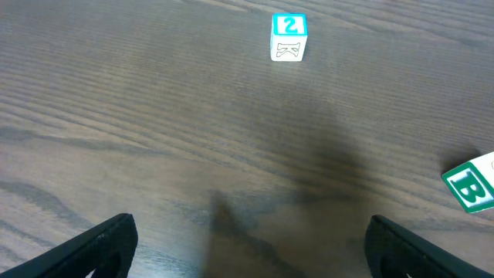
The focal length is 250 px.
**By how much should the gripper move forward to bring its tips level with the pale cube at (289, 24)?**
16.9cm in the pointing direction.

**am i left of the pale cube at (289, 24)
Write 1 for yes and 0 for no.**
1

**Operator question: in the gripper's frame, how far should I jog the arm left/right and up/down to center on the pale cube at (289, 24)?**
Move 3.5cm right and 6.6cm up.

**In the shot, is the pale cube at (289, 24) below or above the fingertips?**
In the shot, the pale cube at (289, 24) is above the fingertips.

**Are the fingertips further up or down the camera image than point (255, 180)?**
The fingertips are further down in the camera image.

